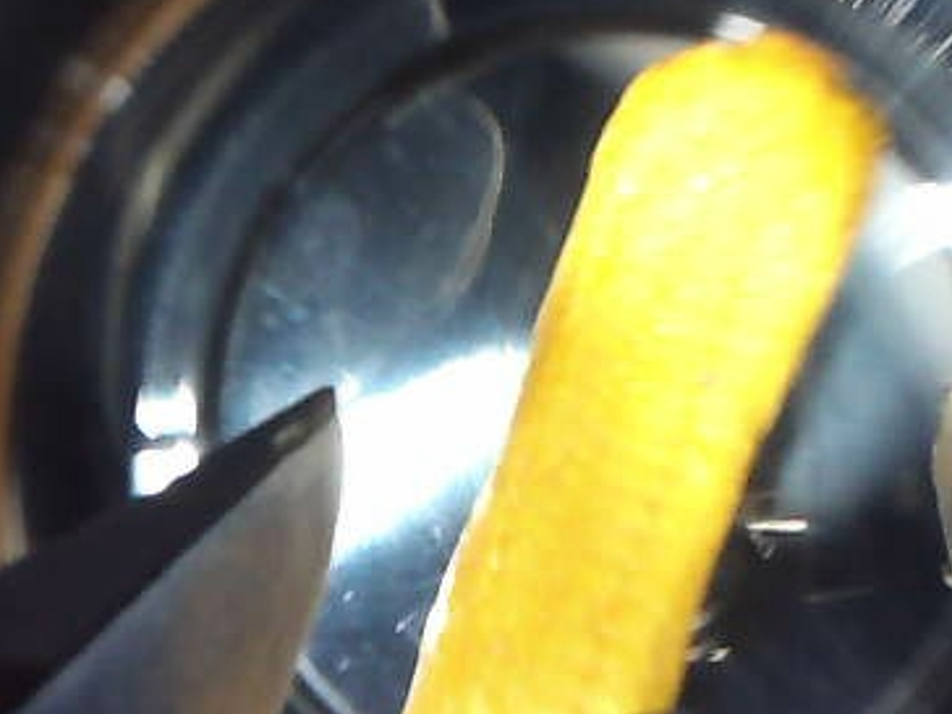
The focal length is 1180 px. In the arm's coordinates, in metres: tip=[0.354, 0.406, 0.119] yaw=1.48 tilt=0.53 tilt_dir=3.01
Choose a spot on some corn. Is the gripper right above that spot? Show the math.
Corn: at (717, 218)
Where the gripper would land: (639, 414)
Gap right in the picture ≈ 0.010 m
Gap up in the picture ≈ 0.025 m
Picture right, in the arm's axes = (cos(yaw), sin(yaw)) = (cos(1.48), sin(1.48)) = (0.091, 0.996)
Picture up, in the arm's axes = (-sin(yaw), cos(yaw)) = (-0.996, 0.091)
Move = gap right × picture right + gap up × picture up = 0.010 × (0.091, 0.996) + 0.025 × (-0.996, 0.091) = (-0.024, 0.012) m
New position = tip + move = (0.354, 0.406) + (-0.024, 0.012) = (0.330, 0.418) m
Length of the move = √((-0.024)² + 0.012²) = 0.027 m
Lined up (within 0.02 m)? 0.027 ≥ 0.02, so no
